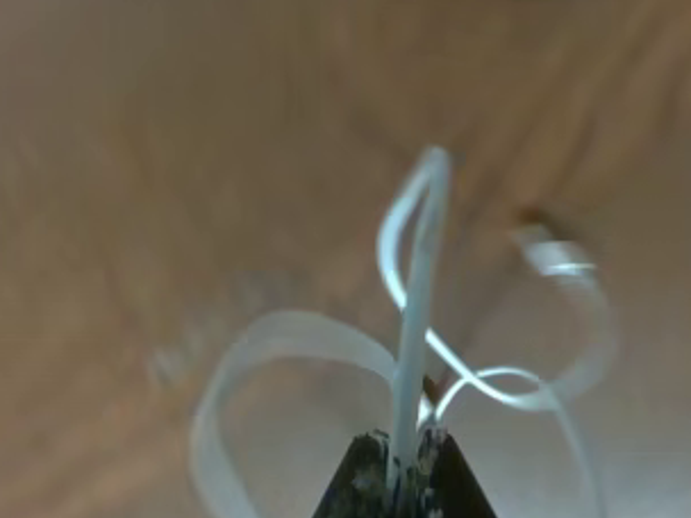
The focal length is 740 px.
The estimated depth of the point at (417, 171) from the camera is 0.326 meters.
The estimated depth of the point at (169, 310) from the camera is 0.351 meters.
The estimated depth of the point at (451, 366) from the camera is 0.329 meters.
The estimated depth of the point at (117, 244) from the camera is 0.353 meters.
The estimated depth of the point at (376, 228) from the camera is 0.331 meters.
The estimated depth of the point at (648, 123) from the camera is 0.308 meters.
